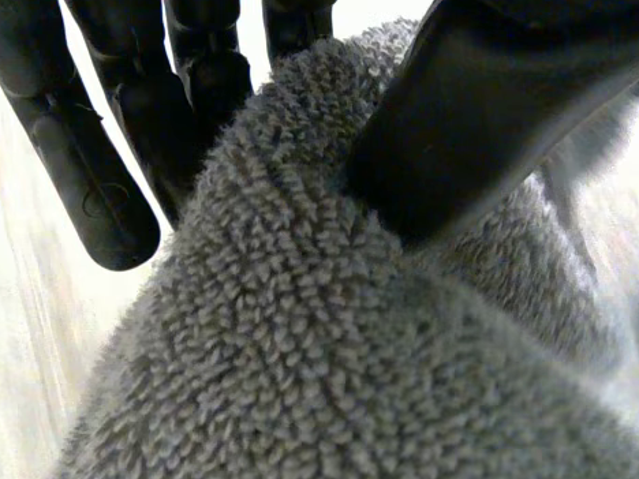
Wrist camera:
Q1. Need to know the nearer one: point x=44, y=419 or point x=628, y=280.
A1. point x=44, y=419

